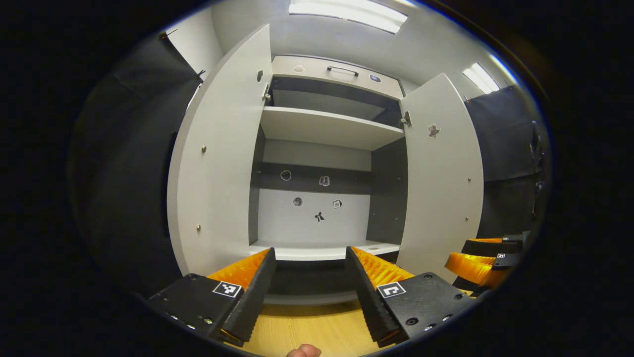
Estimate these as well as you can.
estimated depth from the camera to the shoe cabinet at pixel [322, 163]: 593mm.
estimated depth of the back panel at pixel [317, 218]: 592mm.
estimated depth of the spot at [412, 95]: 355mm.
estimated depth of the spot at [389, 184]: 515mm.
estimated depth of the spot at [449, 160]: 275mm.
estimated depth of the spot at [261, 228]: 560mm.
